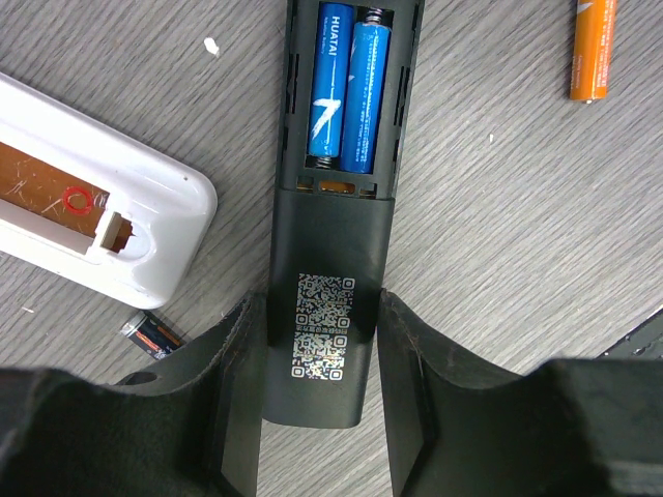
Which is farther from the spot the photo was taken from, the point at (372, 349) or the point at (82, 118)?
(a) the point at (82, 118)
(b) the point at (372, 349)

(b) the point at (372, 349)

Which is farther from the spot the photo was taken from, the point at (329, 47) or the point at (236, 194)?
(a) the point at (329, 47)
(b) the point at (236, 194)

(b) the point at (236, 194)

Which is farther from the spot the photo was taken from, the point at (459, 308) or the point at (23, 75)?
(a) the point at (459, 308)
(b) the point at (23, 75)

(a) the point at (459, 308)

